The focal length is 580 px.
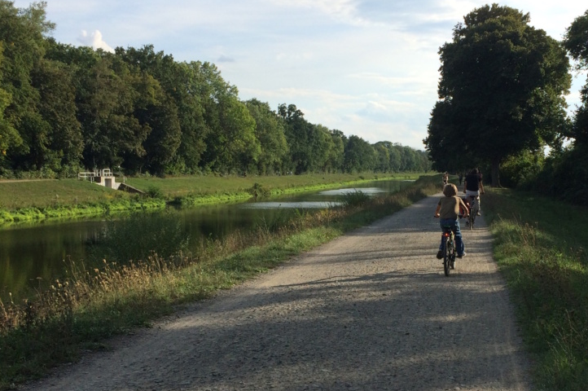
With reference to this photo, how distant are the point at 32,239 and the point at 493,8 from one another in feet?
118

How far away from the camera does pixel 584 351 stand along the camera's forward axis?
5.96 metres

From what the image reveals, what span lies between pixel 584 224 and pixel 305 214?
1206cm

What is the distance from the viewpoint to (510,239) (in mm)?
14785

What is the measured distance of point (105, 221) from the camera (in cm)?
3493

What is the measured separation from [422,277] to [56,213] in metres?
34.8

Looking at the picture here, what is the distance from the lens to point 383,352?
20.7ft

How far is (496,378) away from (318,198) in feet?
185

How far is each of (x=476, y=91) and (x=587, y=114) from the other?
8505 mm

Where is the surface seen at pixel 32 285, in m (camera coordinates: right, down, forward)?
(-6.91, 2.38, 15.88)

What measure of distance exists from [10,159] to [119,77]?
58.0 ft

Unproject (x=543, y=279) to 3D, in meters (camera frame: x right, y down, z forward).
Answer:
(4.05, 1.37, 9.14)

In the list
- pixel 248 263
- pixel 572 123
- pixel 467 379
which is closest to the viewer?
pixel 467 379

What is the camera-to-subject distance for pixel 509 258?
12364mm

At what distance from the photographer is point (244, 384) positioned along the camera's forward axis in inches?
214

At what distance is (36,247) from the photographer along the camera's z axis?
24.6 metres

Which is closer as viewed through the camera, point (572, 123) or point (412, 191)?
point (572, 123)

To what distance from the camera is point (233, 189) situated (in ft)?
223

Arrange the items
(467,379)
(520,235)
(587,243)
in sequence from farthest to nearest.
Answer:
(587,243)
(520,235)
(467,379)

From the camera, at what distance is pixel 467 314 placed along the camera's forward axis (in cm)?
803

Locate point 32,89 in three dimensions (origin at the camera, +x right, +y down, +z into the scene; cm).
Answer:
(-2436, -996, 5552)

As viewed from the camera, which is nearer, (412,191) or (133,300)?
(133,300)

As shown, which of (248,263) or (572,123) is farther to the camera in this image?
(572,123)
